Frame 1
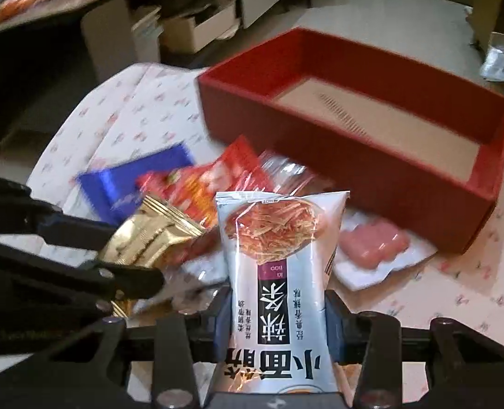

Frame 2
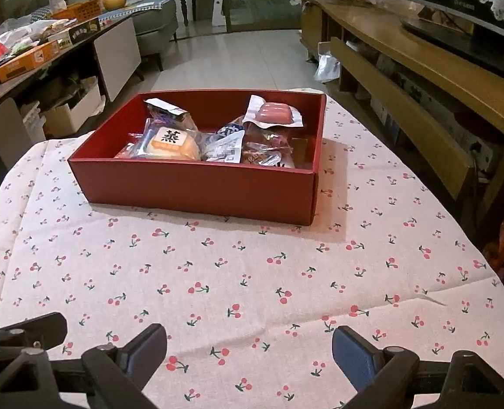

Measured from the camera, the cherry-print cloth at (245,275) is 29.1 cm away.
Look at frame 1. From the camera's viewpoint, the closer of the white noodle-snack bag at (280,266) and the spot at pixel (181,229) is the white noodle-snack bag at (280,266).
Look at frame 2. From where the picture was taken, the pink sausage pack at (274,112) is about 38.1 cm away.
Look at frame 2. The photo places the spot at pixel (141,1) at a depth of 177.8 cm.
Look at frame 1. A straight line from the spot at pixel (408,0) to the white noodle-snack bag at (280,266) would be 227.9 cm long.
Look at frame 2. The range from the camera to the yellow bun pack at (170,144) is 34.9 cm.
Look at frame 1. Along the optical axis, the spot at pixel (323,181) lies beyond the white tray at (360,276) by 4.9 cm.
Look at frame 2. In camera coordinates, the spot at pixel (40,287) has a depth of 28.8 cm.
